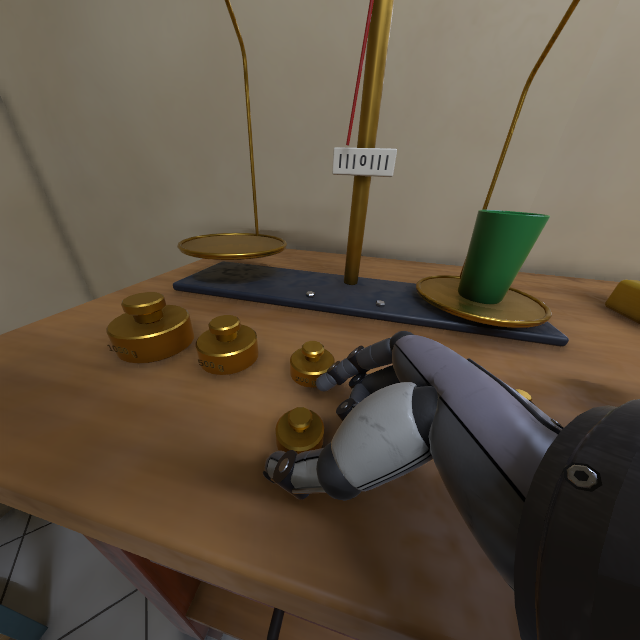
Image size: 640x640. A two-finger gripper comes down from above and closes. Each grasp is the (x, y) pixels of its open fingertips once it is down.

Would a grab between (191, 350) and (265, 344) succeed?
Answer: Yes

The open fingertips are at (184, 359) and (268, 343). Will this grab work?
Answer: Yes

